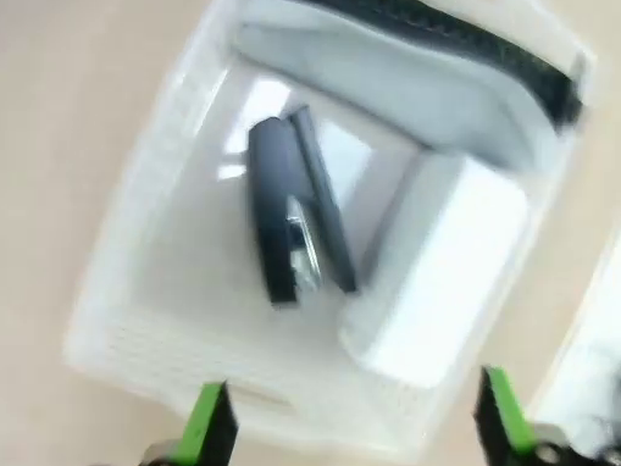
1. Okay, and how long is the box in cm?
The maximum extent of the box is roughly 13 cm.
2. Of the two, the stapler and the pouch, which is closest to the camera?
Comparing how far the stapler and the pouch are from the camera, the nearer is the pouch.
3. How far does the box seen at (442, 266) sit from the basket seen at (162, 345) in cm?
Between the basket and the box, the distance is 17 cm.
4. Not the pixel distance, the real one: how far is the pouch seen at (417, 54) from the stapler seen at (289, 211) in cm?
The real-world distance between the pouch and the stapler is approximately 11 cm.
